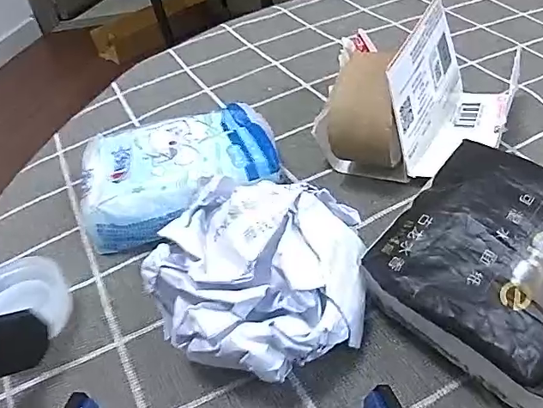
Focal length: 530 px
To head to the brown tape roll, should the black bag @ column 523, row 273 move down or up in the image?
up
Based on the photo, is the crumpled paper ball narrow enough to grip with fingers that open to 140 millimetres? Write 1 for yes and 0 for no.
1
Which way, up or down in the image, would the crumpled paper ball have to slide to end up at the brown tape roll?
up
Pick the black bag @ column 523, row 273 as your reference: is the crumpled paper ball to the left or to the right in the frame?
left
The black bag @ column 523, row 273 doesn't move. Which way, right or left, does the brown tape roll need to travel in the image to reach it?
right
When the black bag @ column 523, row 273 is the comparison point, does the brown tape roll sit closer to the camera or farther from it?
farther
